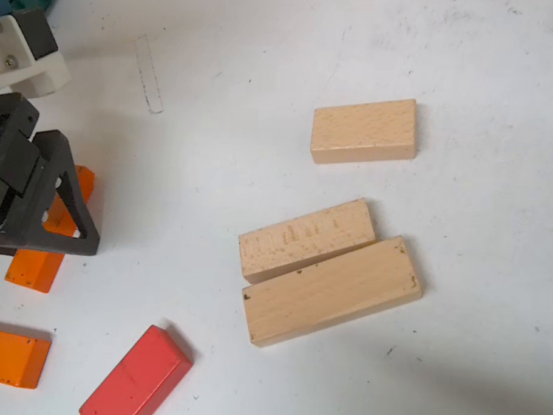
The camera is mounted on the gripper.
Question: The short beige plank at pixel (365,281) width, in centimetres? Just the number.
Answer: 3.1

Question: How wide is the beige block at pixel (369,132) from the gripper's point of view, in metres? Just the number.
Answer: 0.033

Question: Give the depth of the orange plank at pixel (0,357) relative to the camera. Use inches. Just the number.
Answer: 10.6

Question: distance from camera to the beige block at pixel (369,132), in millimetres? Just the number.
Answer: 241

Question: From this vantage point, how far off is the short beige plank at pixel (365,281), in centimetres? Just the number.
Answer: 21.0

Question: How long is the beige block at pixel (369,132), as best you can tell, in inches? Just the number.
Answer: 2.3

